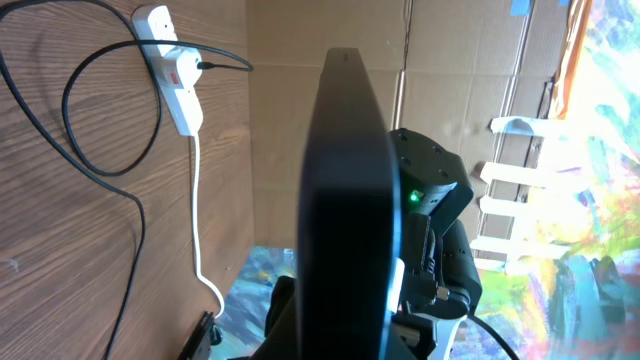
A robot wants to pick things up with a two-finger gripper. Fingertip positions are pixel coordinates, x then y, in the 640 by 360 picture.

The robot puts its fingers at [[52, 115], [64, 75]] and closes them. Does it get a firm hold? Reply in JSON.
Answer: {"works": false, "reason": "slips"}

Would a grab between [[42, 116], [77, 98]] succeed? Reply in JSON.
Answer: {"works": true}

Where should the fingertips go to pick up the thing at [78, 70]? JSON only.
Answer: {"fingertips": [[52, 90], [74, 86]]}

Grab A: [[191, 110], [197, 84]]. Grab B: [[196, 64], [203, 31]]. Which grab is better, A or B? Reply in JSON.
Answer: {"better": "B", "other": "finger_hits_object"}

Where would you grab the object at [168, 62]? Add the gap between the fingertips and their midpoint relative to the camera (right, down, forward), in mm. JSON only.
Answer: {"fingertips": [[201, 30], [212, 86]], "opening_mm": 82, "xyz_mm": [-171, -180, 485]}

